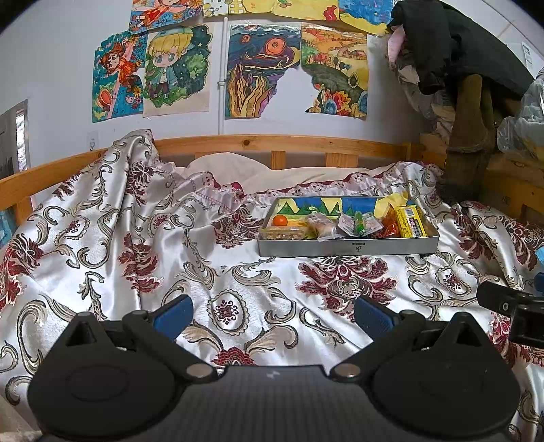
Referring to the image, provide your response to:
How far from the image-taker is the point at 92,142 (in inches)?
30.28

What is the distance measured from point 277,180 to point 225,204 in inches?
7.60

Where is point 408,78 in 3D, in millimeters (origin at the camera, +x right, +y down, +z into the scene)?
(445, -524, 628)

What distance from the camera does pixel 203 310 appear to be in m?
0.289

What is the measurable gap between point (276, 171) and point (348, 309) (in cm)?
55.2

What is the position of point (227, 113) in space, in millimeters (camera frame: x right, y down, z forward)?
(-161, -430, 796)

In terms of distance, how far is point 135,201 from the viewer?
1.689 ft

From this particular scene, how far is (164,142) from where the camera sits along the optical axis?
759 mm

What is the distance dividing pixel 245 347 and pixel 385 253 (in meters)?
0.304

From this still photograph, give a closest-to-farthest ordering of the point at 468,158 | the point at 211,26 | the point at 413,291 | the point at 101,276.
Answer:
the point at 101,276 < the point at 413,291 < the point at 468,158 < the point at 211,26

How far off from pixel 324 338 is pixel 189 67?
91.6cm

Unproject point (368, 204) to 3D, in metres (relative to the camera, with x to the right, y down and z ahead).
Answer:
(0.248, -0.085, 0.631)

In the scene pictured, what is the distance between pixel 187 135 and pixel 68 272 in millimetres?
700

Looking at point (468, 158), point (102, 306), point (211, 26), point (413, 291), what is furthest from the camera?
point (211, 26)

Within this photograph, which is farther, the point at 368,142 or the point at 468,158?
the point at 368,142

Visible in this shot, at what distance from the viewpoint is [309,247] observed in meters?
0.445

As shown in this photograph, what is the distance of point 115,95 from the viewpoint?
71.1cm

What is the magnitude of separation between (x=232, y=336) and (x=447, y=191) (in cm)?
56.8

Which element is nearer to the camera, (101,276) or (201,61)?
(101,276)

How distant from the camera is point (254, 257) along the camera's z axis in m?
0.461

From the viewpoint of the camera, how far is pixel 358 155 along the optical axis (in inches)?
32.51

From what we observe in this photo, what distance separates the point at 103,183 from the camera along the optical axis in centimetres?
44.5

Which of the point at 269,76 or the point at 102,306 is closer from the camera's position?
the point at 102,306
